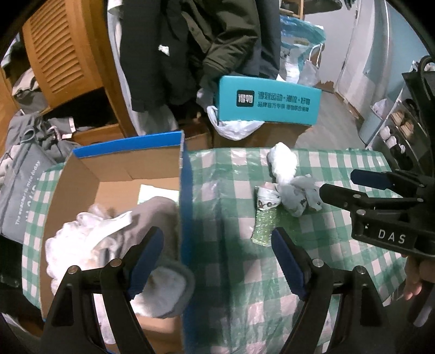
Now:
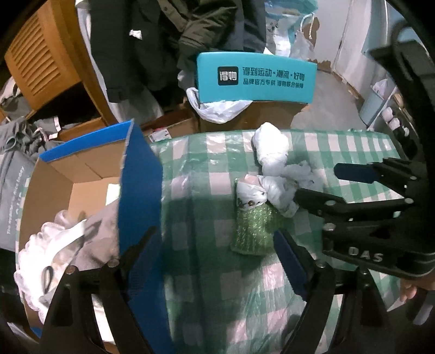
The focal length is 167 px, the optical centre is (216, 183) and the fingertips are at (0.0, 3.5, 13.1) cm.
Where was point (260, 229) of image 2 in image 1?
[275, 225]
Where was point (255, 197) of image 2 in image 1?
[273, 199]
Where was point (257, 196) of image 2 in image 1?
[273, 199]
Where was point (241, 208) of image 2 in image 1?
[261, 208]
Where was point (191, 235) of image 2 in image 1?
[220, 230]
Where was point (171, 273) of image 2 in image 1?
[201, 261]
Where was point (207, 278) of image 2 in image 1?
[232, 265]
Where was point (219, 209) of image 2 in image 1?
[242, 209]
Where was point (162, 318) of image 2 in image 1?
[190, 303]
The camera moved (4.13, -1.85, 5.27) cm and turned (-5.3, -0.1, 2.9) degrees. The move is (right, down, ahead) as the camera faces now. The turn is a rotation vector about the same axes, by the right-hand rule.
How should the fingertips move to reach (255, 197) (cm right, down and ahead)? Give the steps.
In image 1: (273, 199)
Lens distortion: too large to triangulate
Depth by eye ≈ 19.4 cm
Right of the camera ≈ 4.7 cm
Down from the camera ≈ 1.7 cm
Offset = (right, down, depth) - fingertips = (4.7, 1.7, 19.4) - (0.0, 3.5, 13.1) = (4.7, -1.8, 6.3) cm
Between the fingers? no
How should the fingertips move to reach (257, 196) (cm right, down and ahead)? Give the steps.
In image 1: (273, 199)
Lens distortion: too large to triangulate
Depth by eye ≈ 19.3 cm
Right of the camera = (x - centre x) * depth / focal length = (257 - 216) * 19.3 / 167 = 4.7 cm
Down from the camera = (y - centre y) * depth / focal length = (196 - 183) * 19.3 / 167 = 1.5 cm
Offset = (right, down, depth) - fingertips = (4.7, 1.5, 19.3) - (0.0, 3.5, 13.1) = (4.7, -2.0, 6.2) cm
Between the fingers? no
